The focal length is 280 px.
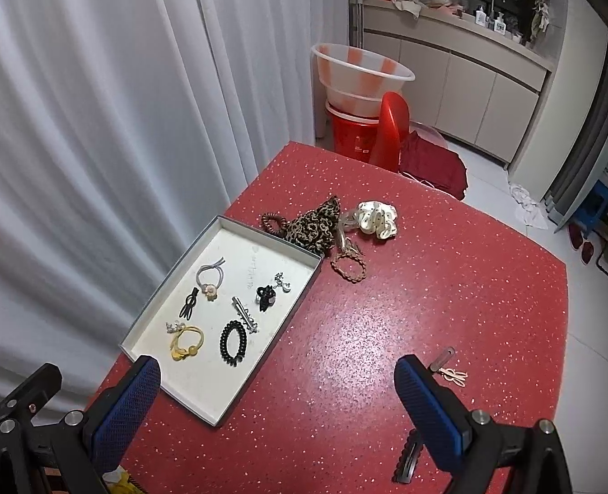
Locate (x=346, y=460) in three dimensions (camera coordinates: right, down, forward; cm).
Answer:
(6.5, 27.8, 28.6)

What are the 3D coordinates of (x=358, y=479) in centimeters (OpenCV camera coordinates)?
(8.3, 30.2, 26.8)

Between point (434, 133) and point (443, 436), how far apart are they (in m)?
1.766

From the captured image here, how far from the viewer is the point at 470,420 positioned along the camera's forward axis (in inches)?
2.56

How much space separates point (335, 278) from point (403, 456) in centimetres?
29.5

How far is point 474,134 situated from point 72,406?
230.1 centimetres

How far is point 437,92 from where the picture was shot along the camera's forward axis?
1369mm

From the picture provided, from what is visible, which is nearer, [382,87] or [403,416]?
[403,416]

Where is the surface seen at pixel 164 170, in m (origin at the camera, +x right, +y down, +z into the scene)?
(-0.318, -0.186, 0.572)

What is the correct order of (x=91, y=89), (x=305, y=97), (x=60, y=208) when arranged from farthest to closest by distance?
(x=305, y=97)
(x=60, y=208)
(x=91, y=89)

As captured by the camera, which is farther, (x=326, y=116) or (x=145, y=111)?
(x=326, y=116)

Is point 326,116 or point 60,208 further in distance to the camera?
point 326,116

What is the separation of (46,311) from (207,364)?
0.436 metres

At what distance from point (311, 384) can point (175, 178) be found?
1.837ft

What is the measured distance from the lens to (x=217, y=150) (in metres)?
0.681

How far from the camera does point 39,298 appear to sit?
0.378 metres

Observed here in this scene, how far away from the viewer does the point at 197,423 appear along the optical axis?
12.39 inches

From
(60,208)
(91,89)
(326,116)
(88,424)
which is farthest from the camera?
(326,116)

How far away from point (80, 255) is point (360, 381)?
23.49 inches

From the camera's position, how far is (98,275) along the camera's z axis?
1.698 feet

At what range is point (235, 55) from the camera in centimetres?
57.6

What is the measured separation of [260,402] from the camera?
0.336 metres

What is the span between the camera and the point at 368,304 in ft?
1.367
